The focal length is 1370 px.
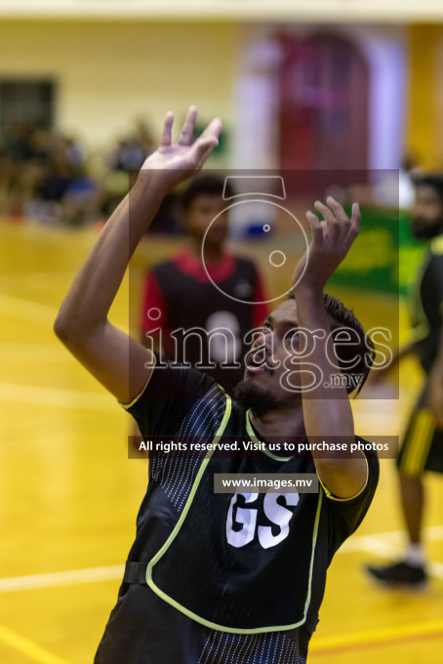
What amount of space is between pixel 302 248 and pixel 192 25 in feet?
86.3

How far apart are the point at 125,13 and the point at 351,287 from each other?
59.8 ft

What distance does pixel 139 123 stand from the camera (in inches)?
933

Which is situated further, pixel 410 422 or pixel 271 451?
pixel 410 422

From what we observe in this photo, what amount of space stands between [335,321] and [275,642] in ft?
2.04

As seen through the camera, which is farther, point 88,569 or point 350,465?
point 88,569

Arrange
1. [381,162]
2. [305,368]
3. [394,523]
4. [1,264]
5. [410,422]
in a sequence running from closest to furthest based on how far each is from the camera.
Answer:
[305,368] < [410,422] < [394,523] < [1,264] < [381,162]

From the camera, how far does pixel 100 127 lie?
2926 centimetres

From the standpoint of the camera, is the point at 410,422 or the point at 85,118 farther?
the point at 85,118

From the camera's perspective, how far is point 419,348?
20.9 ft

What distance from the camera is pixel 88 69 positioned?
28.9m

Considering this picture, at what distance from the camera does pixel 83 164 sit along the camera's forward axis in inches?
1007

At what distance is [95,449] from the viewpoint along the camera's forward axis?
938 centimetres

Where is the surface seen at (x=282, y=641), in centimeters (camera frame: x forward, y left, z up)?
(254, -11, -57)

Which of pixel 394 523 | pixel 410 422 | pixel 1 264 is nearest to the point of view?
pixel 410 422

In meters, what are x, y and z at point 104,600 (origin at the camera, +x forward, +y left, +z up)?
(6.29, 0.53, -1.23)

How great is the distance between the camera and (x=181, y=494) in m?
2.55

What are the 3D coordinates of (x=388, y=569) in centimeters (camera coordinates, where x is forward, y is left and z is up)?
(659, -81, -115)

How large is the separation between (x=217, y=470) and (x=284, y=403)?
18cm

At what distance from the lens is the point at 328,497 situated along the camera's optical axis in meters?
2.51

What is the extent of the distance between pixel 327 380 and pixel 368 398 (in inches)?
288

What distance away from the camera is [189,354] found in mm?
3287

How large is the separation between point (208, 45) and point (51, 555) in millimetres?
22275
